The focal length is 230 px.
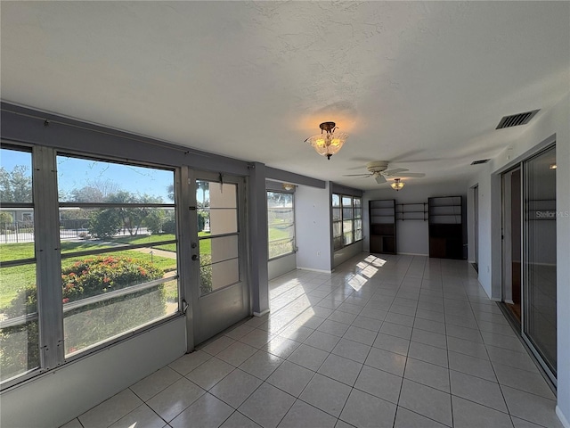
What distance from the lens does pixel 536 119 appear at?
2123 millimetres

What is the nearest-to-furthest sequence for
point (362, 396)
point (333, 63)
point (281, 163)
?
1. point (333, 63)
2. point (362, 396)
3. point (281, 163)

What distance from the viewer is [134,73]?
1.27m

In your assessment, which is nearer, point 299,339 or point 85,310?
point 85,310

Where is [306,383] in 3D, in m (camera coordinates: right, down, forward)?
(0.20, 1.59, 2.16)

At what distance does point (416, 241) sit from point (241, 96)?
8.32 metres

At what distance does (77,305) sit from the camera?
1.96m

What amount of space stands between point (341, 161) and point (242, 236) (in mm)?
1981

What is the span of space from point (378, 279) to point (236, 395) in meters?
4.17

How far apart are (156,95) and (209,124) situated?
55cm

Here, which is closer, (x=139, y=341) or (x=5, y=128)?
(x=5, y=128)

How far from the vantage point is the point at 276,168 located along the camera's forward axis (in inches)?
165

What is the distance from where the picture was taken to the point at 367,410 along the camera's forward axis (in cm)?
186

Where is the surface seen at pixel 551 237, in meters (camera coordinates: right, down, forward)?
(2.39, 0.21, 2.06)

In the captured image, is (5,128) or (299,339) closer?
(5,128)

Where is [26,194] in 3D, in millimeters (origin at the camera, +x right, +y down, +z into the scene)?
(-1926, -143, 1711)

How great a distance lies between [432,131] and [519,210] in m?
2.46

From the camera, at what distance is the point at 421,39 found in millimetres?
1055

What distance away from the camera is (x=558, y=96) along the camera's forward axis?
168cm

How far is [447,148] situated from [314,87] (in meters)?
2.46

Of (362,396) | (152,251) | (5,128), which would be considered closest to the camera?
(5,128)

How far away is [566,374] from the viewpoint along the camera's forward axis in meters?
1.69

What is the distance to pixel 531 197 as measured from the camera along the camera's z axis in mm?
2492
